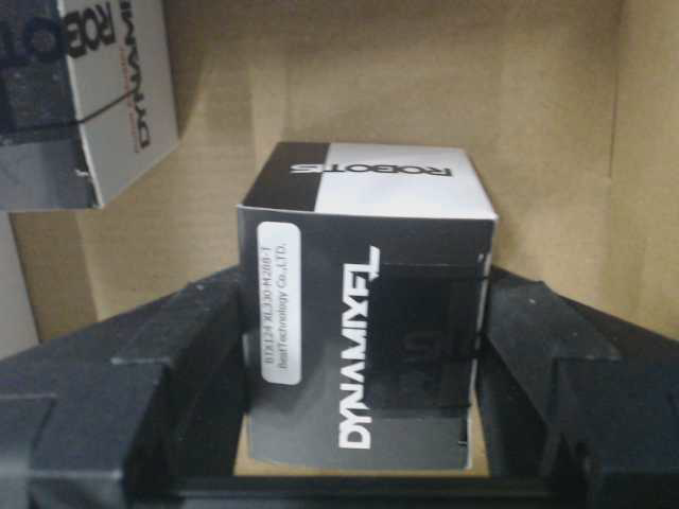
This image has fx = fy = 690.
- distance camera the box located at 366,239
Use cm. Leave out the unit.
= 12.1
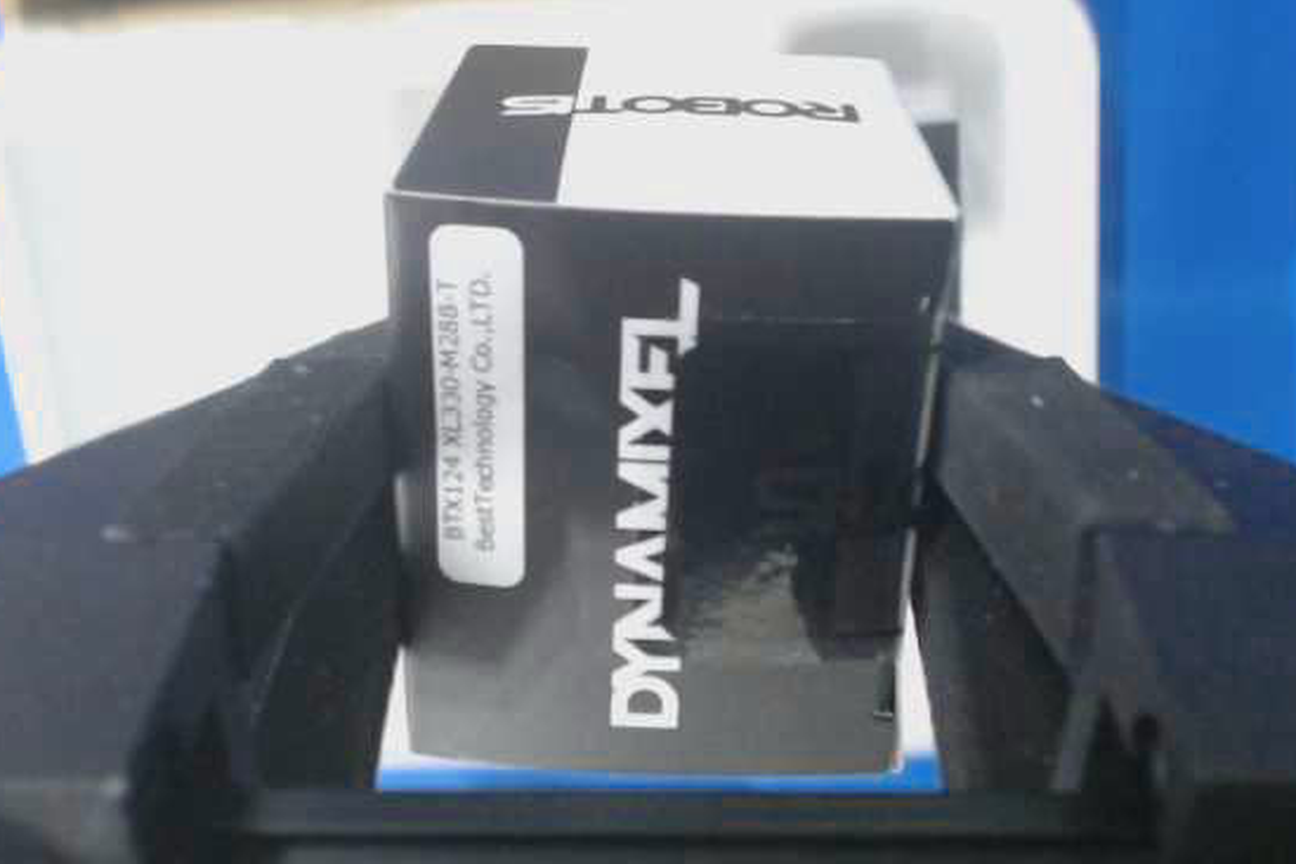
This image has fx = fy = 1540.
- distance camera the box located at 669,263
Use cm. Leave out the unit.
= 12.4
